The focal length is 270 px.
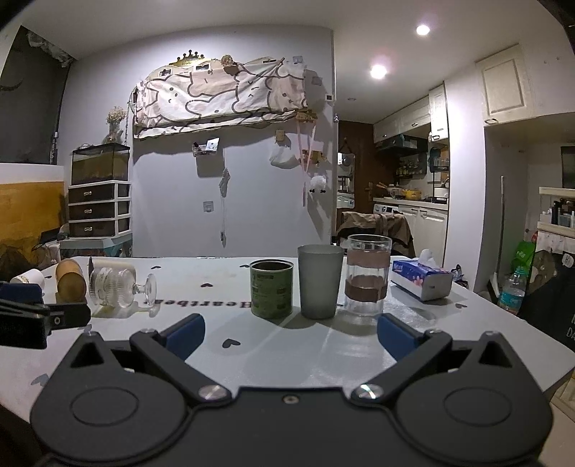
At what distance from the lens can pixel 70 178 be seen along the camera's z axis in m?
1.19

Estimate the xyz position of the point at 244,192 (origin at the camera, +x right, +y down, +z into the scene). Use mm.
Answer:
(-250, -293, 1346)

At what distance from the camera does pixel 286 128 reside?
1.28 m

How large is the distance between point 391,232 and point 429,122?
1.47 meters

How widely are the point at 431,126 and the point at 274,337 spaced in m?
2.60

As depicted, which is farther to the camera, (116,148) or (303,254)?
(116,148)

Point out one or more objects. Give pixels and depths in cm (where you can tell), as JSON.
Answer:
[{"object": "banded glass", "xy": [367, 275]}, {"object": "tissue box", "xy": [420, 280], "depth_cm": 47.0}, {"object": "frosted tumbler", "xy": [319, 280], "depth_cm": 40.6}, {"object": "green tin", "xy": [271, 289], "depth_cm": 41.2}]

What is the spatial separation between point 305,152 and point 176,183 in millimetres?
702

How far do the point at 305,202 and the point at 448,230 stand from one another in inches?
49.83

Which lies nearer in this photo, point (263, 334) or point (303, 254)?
point (263, 334)

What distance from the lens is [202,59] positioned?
3.773ft

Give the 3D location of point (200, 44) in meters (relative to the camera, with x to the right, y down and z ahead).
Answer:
(-0.535, -1.177, 1.129)

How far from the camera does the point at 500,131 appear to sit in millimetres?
1234

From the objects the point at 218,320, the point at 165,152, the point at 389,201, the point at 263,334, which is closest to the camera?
the point at 263,334

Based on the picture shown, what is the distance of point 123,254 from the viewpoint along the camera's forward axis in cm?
122.2

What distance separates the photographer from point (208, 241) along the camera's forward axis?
1379 millimetres

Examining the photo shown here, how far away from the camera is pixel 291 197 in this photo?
4.505ft

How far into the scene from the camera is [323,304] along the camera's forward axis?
0.41m
